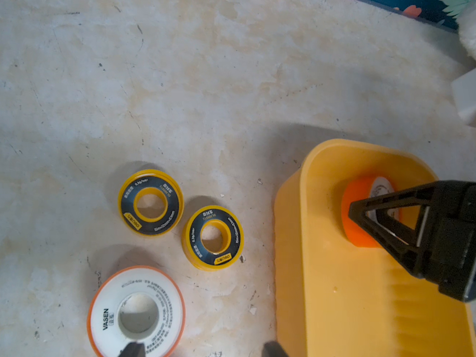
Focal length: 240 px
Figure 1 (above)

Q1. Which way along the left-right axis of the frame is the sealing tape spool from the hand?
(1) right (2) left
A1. (2)

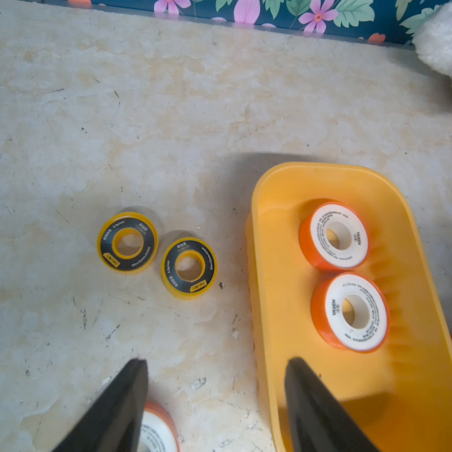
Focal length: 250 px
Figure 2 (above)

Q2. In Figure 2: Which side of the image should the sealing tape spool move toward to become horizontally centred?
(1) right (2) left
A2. (2)

